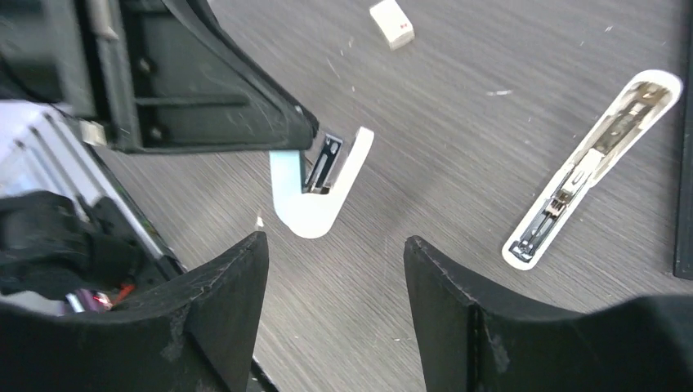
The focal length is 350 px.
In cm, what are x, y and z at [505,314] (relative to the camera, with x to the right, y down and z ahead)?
(3.0, 2.1, 6.4)

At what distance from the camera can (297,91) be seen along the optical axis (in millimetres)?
434

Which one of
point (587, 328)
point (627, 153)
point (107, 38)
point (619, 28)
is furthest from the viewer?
point (619, 28)

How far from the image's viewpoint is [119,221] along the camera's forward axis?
44.1 centimetres

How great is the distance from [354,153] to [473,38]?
298 millimetres

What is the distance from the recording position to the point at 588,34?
357 mm

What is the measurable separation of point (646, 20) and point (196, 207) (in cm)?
51.8

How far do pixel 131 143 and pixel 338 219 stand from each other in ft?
0.788

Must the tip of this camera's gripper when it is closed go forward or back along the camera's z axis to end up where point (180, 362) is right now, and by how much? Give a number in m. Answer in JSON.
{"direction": "back", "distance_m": 0.079}

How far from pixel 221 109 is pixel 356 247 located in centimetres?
22.8

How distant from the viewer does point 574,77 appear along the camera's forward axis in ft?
1.145

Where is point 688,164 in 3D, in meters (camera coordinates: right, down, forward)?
(0.281, -0.029, 0.284)

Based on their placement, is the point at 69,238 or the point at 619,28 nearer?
the point at 69,238

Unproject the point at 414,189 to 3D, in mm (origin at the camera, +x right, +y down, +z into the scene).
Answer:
(74, -12, 362)

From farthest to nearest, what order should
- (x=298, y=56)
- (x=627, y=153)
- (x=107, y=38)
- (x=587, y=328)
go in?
(x=298, y=56) → (x=627, y=153) → (x=107, y=38) → (x=587, y=328)

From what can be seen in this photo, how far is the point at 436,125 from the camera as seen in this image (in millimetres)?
374

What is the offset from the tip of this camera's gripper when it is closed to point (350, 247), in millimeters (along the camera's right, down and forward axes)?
(12, 30, 213)

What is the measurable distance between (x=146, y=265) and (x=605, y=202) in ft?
1.569

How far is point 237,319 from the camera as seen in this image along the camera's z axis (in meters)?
0.107

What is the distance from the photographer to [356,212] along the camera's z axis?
0.371 metres

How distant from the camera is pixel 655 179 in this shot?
1.004 feet

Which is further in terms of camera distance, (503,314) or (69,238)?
(69,238)

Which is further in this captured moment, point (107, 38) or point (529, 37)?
point (529, 37)

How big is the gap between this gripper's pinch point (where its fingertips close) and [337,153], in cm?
5.5

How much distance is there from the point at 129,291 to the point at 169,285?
0.380 m

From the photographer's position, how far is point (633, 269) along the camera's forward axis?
29.2 centimetres

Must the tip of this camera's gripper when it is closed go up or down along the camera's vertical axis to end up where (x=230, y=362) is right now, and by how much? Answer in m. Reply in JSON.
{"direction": "down", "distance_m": 0.028}
